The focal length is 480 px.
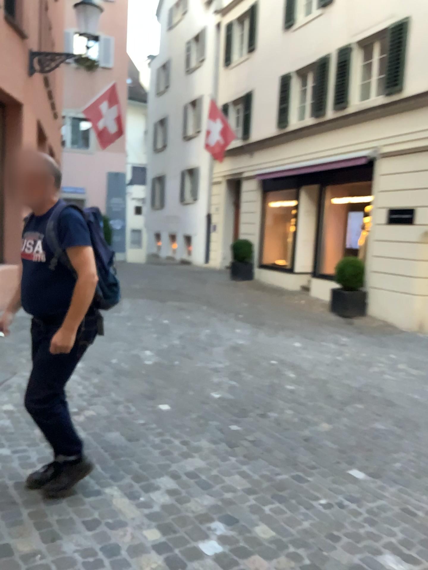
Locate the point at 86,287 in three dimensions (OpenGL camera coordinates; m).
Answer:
(-0.56, -0.04, -2.15)

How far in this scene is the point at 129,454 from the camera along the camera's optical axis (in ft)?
9.55

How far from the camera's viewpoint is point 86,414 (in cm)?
346

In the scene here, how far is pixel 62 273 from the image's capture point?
7.13ft

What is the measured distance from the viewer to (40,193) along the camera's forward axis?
222 centimetres

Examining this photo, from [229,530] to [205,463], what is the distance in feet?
2.26

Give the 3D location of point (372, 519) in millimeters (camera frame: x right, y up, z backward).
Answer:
(848, -1281, -2572)

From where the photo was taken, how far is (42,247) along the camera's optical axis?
2.18 m

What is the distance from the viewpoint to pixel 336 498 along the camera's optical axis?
8.98 ft

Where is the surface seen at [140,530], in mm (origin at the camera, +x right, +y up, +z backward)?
(-327, -1131, -2170)

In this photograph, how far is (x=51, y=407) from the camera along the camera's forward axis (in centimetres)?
223

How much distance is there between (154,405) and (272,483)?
134 cm

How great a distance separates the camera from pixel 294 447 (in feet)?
11.1

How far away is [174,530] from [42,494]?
0.66m

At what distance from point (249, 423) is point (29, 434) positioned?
162cm

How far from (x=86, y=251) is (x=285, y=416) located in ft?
8.38

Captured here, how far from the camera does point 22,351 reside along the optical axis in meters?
4.78
